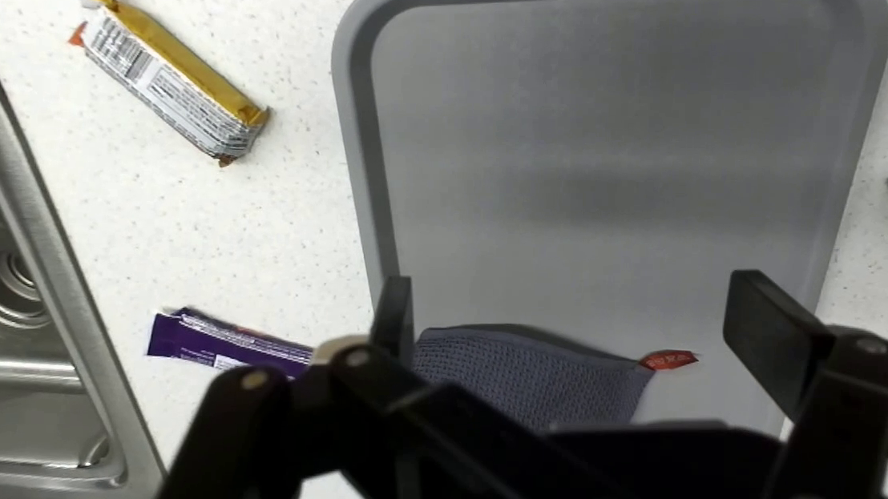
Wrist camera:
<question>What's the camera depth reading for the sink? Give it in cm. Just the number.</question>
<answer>47.5</answer>
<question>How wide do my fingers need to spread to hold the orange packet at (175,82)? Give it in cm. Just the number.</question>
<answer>4.3</answer>
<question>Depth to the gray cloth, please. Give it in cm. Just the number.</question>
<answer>42.0</answer>
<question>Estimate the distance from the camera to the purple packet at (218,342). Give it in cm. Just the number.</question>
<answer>46.2</answer>
